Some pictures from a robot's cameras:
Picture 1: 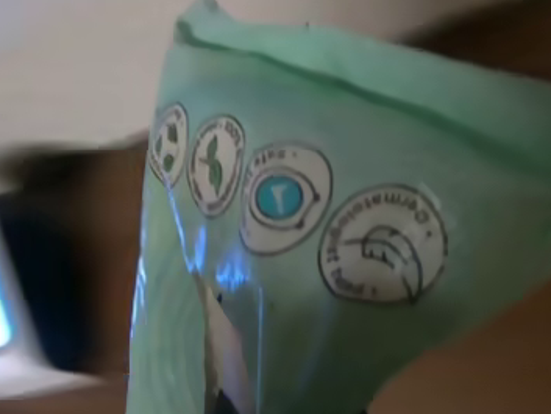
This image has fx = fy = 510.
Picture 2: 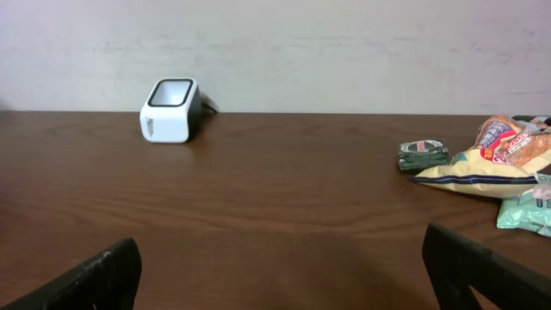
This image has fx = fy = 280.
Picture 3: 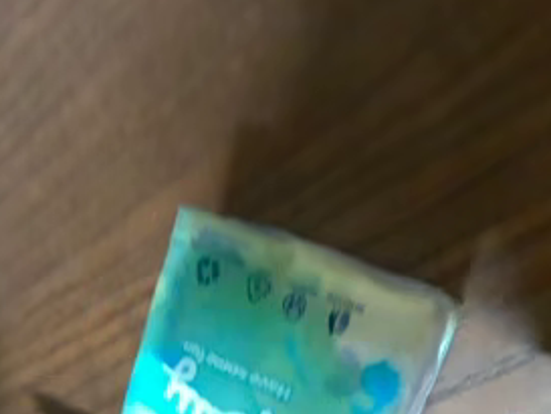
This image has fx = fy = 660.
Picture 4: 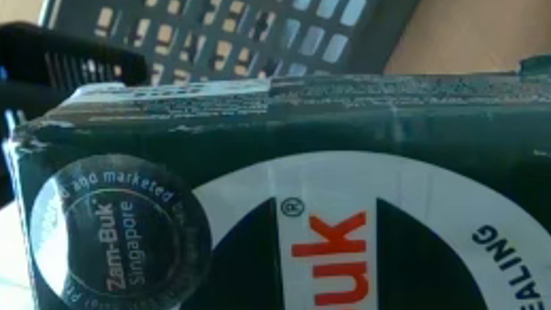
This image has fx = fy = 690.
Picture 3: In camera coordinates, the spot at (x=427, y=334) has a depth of 9.6 centimeters.
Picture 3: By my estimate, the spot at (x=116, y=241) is 15.9 centimeters from the camera.
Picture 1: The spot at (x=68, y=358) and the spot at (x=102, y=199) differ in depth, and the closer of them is the spot at (x=68, y=358).
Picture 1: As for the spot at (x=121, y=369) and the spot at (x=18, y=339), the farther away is the spot at (x=121, y=369).
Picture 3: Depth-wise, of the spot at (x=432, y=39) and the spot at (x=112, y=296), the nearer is the spot at (x=432, y=39).
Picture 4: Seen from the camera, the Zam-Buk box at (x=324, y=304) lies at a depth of 6.8 centimeters.
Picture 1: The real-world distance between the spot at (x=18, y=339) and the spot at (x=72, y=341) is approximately 4.1 centimeters.
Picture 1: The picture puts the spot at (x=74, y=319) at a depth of 31.1 centimeters.
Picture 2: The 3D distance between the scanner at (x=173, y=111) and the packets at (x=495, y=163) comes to 46.7 centimeters.
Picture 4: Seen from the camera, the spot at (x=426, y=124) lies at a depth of 6.3 centimeters.
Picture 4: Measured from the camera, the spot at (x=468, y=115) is 6.3 centimeters away.
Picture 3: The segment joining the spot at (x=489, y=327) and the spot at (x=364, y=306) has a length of 3.1 centimeters.
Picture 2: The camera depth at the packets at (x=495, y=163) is 32.0 centimeters.
